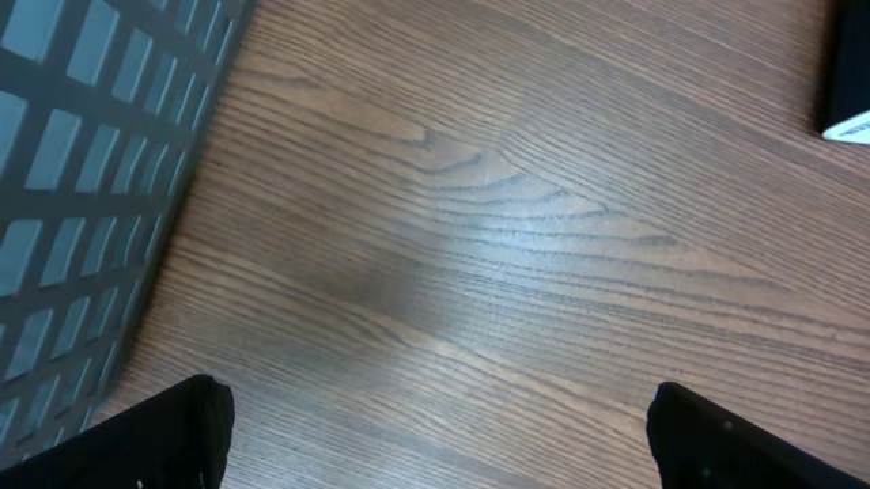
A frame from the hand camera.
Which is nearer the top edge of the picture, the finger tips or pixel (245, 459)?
the finger tips

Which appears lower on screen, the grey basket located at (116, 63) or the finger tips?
the finger tips

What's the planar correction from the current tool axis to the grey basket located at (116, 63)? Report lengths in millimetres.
left 109 mm, then up 63 mm

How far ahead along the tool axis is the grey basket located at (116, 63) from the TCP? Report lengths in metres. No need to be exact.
0.09 m

